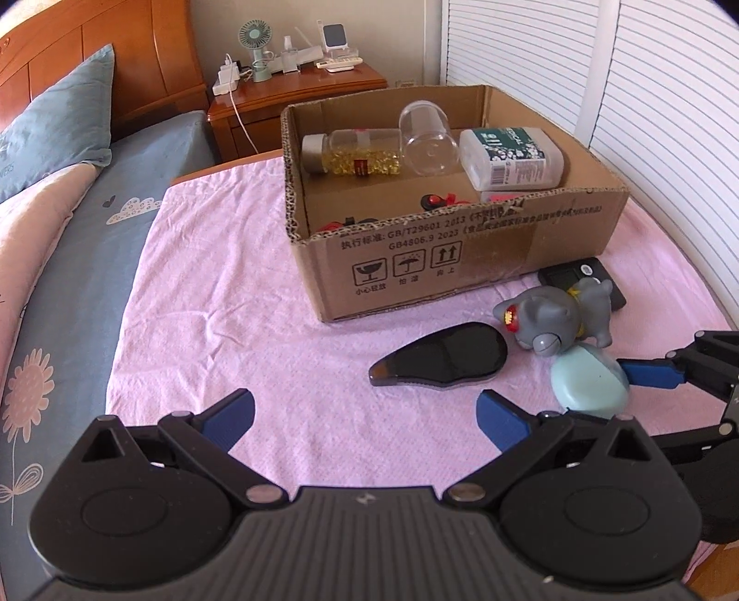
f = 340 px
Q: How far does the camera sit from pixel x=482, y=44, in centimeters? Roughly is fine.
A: Pixel x=482, y=44 sits about 77 cm away.
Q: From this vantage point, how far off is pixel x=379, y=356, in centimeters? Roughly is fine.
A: About 22 cm.
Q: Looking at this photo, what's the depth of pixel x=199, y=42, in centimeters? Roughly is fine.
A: 76 cm, roughly.
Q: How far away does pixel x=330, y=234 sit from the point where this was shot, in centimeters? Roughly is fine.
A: The depth is 17 cm.
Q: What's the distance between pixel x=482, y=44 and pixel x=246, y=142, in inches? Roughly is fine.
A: Roughly 30 in.
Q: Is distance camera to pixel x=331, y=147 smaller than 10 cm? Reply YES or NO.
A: NO
